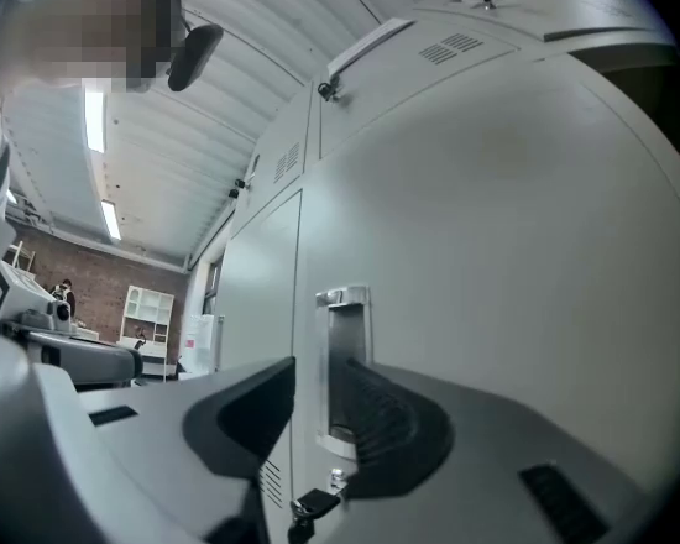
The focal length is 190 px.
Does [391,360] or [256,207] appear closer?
[391,360]

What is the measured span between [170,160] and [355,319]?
255.2 centimetres

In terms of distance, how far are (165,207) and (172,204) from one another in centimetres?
16.7

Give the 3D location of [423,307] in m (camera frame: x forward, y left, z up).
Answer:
(0.101, -0.047, -0.020)

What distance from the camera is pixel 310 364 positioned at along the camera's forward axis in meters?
0.142

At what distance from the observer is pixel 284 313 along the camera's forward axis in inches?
7.10

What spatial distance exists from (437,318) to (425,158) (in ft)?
0.364

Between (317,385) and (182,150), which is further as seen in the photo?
(182,150)

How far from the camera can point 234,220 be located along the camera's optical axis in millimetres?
409

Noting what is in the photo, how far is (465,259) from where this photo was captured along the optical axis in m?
0.092

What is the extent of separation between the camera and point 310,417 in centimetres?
12.6

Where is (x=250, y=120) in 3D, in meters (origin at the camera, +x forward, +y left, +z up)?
(1.244, 0.762, 1.337)

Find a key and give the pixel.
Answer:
[304,512]

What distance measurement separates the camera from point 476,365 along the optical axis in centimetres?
7.6

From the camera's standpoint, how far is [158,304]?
2.846 m

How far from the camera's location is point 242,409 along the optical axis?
0.053m

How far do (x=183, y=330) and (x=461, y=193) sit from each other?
179.22 inches
